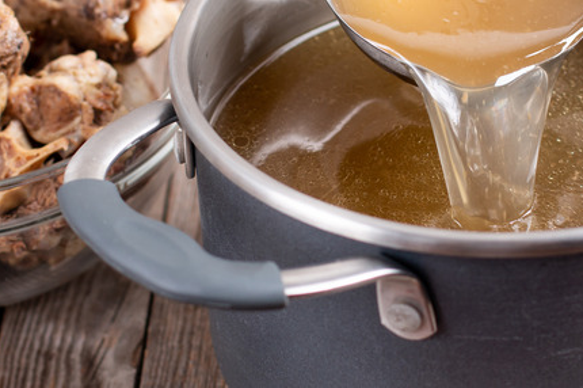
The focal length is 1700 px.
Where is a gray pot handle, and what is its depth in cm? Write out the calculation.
Location: (199, 267)
Edges: (61, 186), (433, 333)
Size in the image = sqrt((433 - 61)**2 + (333 - 186)**2) = 400 px
Actual size ~ 12.2 cm
Distance = focal length * actual size / size in the image = 1700 * 12.2 / 400 = 51.9 cm
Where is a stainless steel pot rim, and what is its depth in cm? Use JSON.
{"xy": [468, 238], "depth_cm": 51.2}
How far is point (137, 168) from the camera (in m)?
0.670
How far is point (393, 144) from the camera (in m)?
0.646
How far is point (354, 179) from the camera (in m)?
0.627
